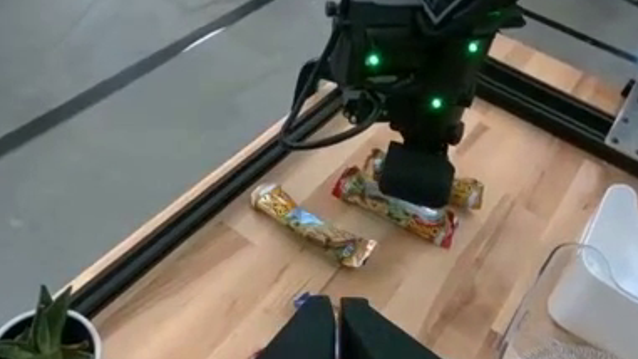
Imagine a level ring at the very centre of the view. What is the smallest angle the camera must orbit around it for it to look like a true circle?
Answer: 45 degrees
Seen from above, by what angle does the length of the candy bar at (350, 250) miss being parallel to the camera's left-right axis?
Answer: 34 degrees
